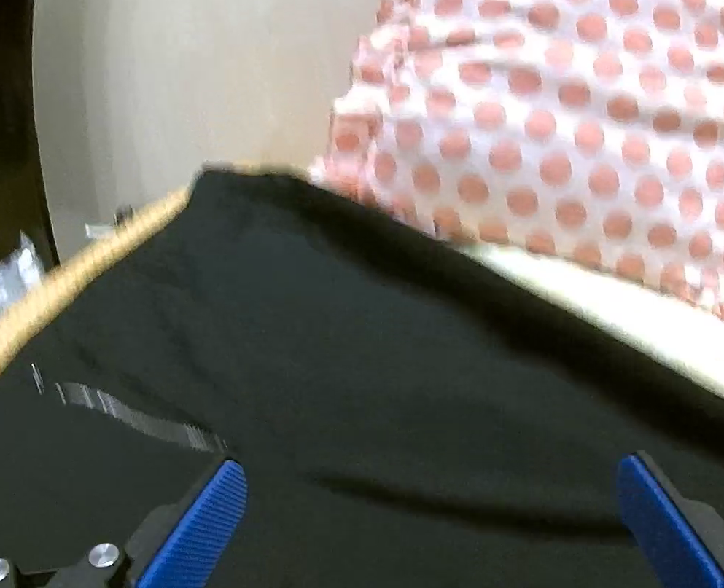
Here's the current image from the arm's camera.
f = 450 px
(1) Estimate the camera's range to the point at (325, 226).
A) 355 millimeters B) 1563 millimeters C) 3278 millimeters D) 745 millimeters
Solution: A) 355 millimeters
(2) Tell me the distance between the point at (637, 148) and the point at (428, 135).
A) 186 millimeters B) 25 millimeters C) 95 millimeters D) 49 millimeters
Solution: A) 186 millimeters
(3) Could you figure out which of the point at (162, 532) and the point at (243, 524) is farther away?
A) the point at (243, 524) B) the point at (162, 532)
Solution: A) the point at (243, 524)
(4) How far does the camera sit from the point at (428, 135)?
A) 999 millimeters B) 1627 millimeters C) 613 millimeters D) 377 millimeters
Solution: D) 377 millimeters
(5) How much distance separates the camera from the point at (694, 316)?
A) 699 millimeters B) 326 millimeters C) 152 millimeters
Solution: B) 326 millimeters
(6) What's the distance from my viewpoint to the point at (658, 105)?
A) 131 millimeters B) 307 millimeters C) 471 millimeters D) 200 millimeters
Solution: B) 307 millimeters
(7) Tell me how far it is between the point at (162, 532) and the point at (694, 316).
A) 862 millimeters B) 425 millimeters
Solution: B) 425 millimeters
